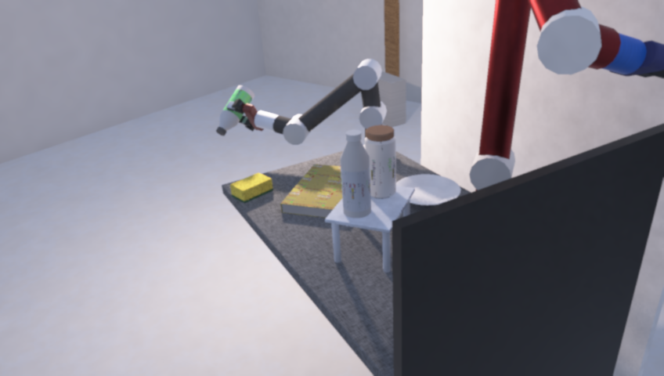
The sponge located at (251, 187) nearer to the lens than the bottle located at (231, 115)? Yes or no?

yes

Depth ordering question: the jar located at (381, 160) in front of the plate located at (431, 189) relative to the camera? Yes or no?

yes

For the spot at (525, 88) and the spot at (549, 56), how much farther from the camera is the first (m)? Reply in plain English.

Roughly 0.58m farther from the camera.

Could you estimate how far the spot at (290, 128) is from the camera (m)? Reply in plain English.

1.47m from the camera.

For the log: distance between the sponge located at (251, 187) and the bottle located at (231, 115) (m)? Reply in plain English.

The distance is about 0.32m.

Which has more distance from the camera: the spot at (285, 317) or the spot at (235, 113)? Reply in plain English.

The spot at (285, 317) is farther.

